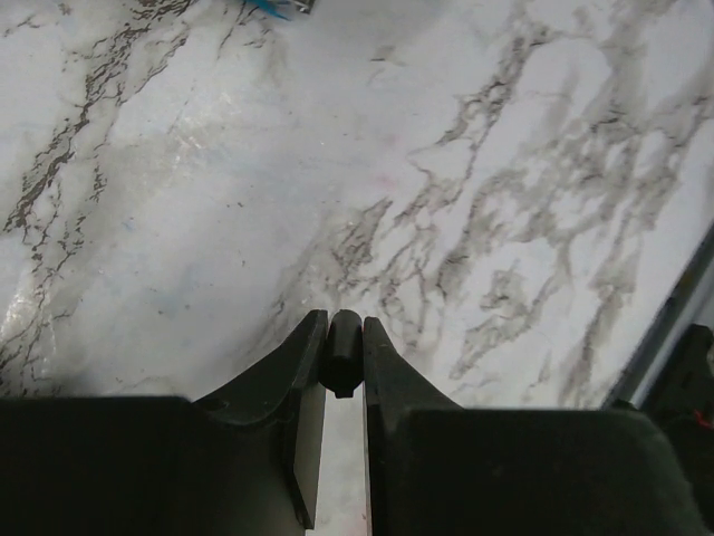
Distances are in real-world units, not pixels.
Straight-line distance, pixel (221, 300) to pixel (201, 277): 1.2 cm.
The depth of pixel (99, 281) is 15.9 cm.
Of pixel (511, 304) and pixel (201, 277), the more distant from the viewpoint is pixel (511, 304).
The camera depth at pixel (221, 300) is 17.9 cm.
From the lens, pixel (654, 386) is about 31.5 cm away.
